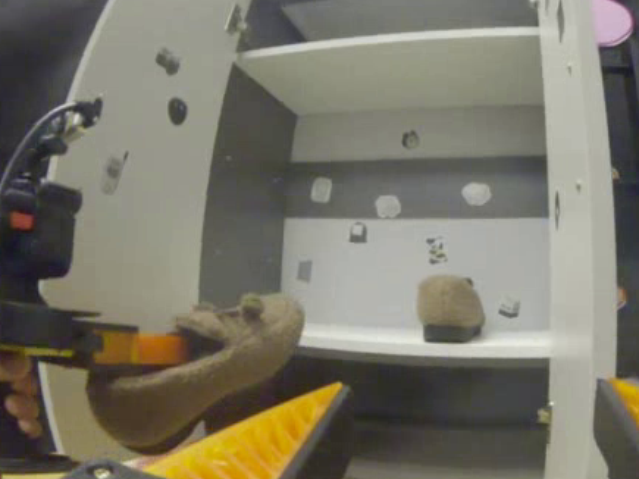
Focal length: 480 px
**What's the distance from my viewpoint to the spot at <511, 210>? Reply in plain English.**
It's roughly 73.9 centimeters from the lens.

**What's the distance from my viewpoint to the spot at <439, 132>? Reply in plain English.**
It's roughly 80.5 centimeters from the lens.

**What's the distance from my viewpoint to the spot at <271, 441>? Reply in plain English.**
It's roughly 12.3 centimeters from the lens.

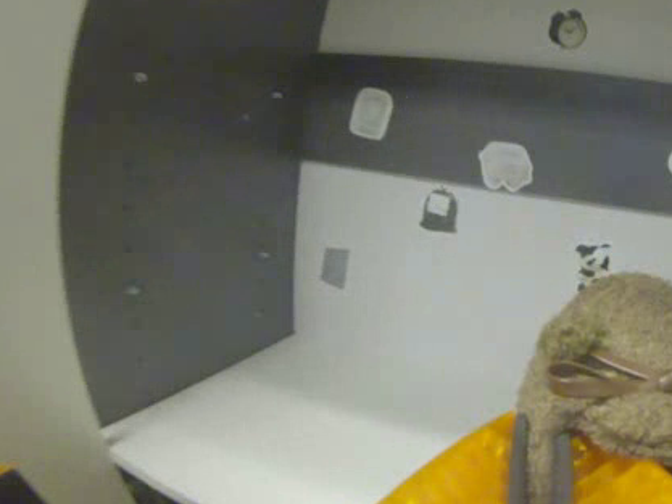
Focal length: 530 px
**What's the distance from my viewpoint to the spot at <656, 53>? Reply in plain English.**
It's roughly 32.0 centimeters from the lens.

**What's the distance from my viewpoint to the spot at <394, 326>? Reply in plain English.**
It's roughly 49.9 centimeters from the lens.

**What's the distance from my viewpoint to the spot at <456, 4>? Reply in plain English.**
It's roughly 39.5 centimeters from the lens.

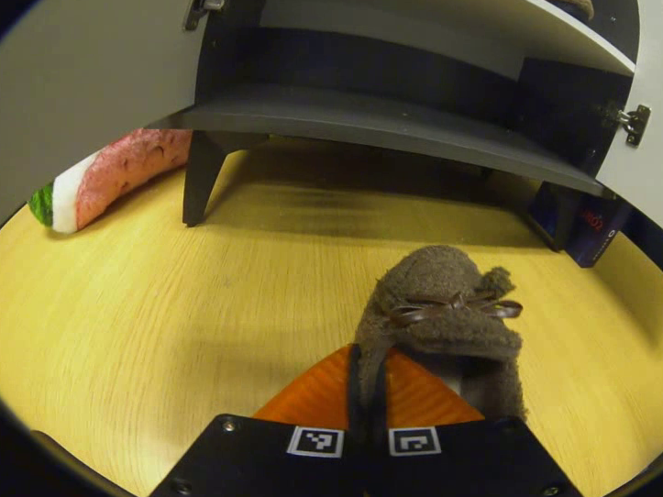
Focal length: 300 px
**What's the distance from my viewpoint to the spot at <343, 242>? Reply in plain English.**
It's roughly 27.5 centimeters from the lens.

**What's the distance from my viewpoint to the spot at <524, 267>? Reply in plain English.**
It's roughly 27.9 centimeters from the lens.

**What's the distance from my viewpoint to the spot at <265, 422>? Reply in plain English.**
It's roughly 7.5 centimeters from the lens.

